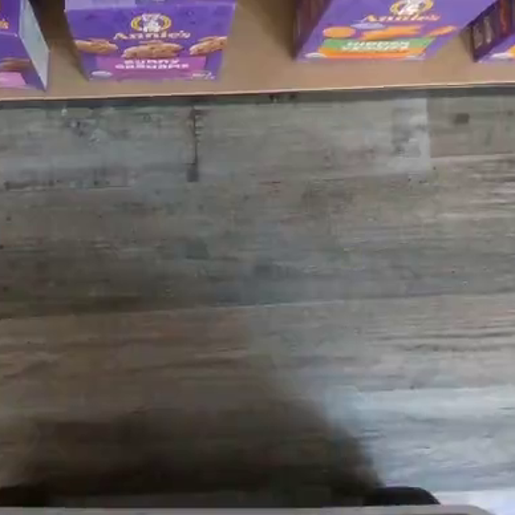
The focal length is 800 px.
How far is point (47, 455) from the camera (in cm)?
87.1
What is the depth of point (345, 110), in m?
0.911
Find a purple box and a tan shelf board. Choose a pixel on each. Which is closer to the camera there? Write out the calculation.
Purple box: at (147, 19), depth ≈ 66.5 cm
Tan shelf board: at (260, 65), depth ≈ 84.4 cm
Depths: 66.5 < 84.4
Closer: purple box
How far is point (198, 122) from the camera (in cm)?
90.8
